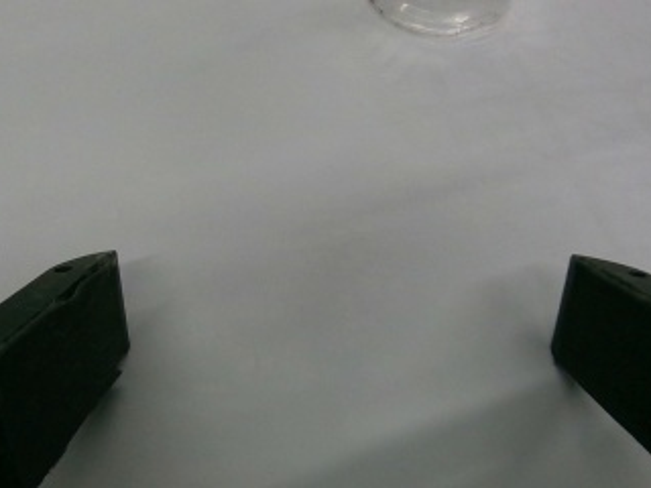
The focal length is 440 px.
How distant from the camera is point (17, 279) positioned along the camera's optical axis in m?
0.10

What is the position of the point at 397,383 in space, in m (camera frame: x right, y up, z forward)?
(0.016, -0.030, 0.098)

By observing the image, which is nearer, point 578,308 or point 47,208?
point 578,308

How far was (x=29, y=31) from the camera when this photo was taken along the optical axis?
0.14 m

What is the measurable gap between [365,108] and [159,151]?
0.06m

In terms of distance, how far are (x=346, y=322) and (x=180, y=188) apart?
5.7 cm

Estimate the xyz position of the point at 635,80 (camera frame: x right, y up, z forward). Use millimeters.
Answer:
(96, 51, 143)

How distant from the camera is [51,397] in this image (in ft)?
0.20

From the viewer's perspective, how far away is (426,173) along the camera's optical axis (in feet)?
0.41

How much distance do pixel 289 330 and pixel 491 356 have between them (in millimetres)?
46

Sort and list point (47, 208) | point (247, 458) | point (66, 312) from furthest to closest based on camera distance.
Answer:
point (47, 208) > point (247, 458) > point (66, 312)

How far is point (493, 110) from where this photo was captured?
135 millimetres

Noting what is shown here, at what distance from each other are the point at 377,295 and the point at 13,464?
0.08 metres

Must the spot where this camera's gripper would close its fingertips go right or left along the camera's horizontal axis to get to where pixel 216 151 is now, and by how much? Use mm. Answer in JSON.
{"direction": "left", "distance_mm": 33}

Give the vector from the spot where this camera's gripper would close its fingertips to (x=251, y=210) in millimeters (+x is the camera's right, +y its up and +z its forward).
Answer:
(-21, 16, 2)

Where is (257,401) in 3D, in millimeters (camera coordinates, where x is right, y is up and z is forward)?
(-15, -34, 94)

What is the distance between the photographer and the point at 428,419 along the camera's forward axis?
0.10m

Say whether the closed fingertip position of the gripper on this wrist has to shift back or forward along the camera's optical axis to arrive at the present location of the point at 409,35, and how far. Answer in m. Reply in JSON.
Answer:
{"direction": "forward", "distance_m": 0.034}

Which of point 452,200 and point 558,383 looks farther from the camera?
point 452,200

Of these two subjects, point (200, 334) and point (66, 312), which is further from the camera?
point (200, 334)

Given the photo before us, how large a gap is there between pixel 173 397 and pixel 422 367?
0.06 meters

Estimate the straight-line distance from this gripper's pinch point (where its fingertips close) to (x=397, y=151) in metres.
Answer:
0.04

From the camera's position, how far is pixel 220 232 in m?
0.11

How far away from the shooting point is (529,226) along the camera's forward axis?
0.385 feet

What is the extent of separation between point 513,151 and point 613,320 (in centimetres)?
6.4

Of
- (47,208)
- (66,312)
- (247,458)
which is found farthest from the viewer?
(47,208)

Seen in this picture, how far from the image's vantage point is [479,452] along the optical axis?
0.09 metres
